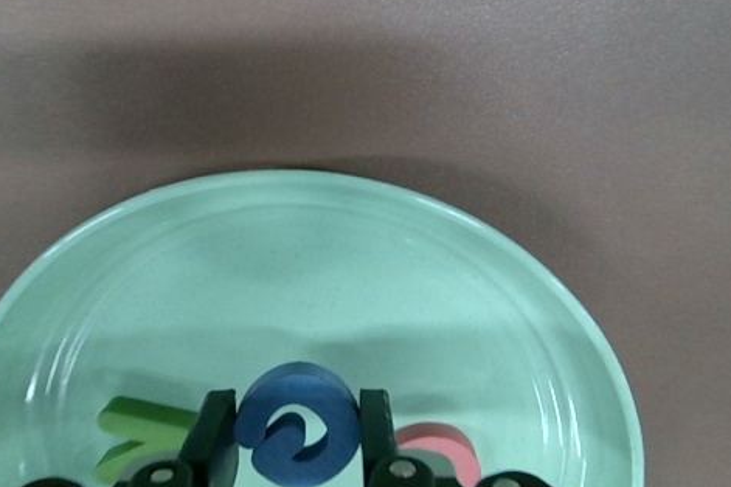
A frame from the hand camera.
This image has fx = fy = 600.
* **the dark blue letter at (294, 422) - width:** 3cm
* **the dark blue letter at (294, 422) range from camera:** 15cm
